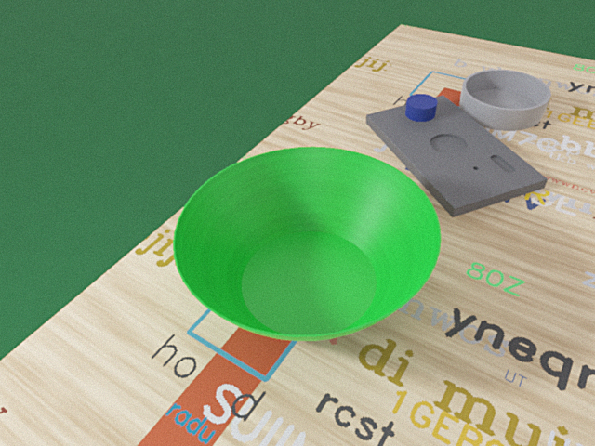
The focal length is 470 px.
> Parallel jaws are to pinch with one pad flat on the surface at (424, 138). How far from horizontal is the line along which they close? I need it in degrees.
90
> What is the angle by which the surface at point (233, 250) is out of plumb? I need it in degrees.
35
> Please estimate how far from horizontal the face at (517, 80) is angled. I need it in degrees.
88
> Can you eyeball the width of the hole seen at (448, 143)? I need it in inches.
1.4
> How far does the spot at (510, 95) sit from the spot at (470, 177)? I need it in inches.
7.2
